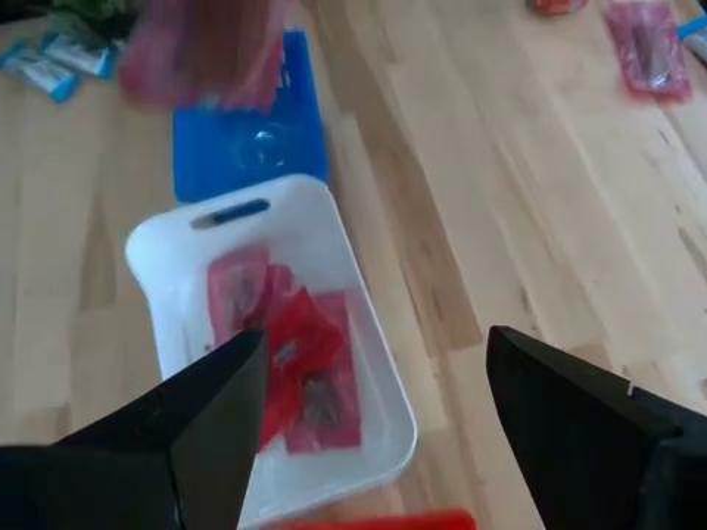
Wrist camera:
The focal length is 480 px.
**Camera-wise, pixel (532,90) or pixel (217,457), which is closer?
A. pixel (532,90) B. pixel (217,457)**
B

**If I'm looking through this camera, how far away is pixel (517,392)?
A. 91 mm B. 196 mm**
A

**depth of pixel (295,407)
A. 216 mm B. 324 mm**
B

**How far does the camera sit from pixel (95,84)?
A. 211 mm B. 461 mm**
B

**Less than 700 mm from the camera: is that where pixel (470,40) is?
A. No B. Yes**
B

